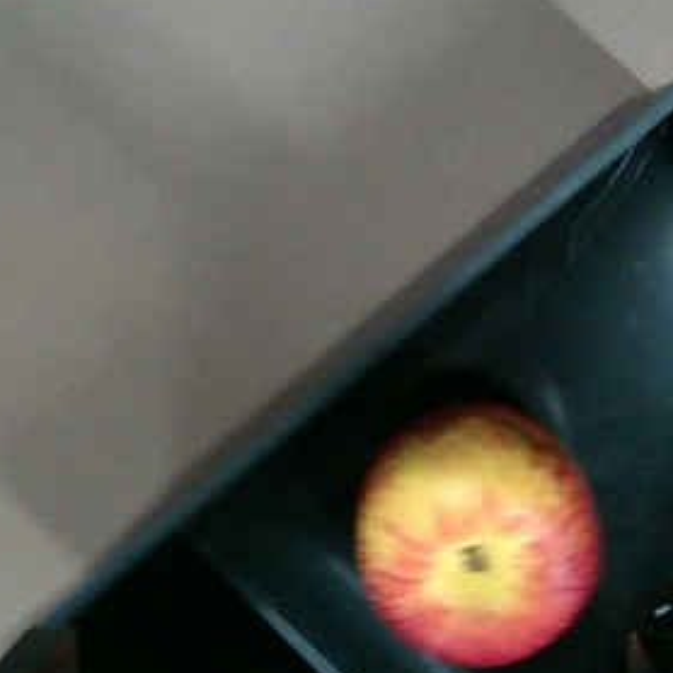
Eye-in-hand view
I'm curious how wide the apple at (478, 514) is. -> It's about 71 mm across.
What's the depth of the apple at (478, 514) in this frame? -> Approximately 255 mm.
